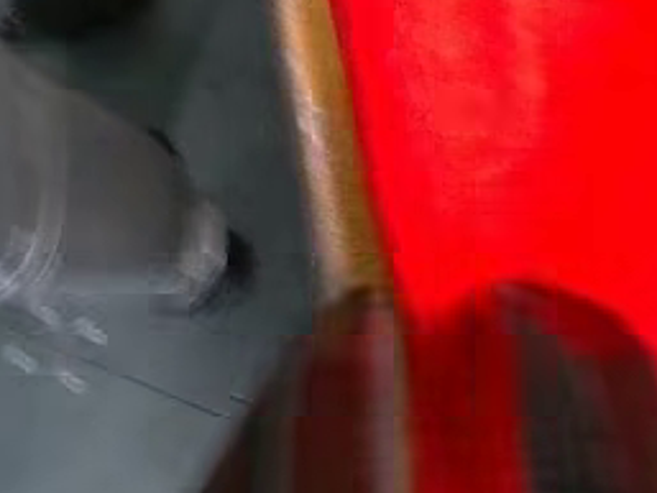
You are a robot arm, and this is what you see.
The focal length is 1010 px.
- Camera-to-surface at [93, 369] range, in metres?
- It's roughly 0.850 m from the lens.
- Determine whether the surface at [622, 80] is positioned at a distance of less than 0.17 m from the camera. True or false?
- true
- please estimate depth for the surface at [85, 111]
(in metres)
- The surface at [85, 111] sits about 0.357 m away.
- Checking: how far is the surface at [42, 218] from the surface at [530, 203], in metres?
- About 0.242 m, straight-line.
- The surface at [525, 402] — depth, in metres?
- About 0.081 m from the camera.
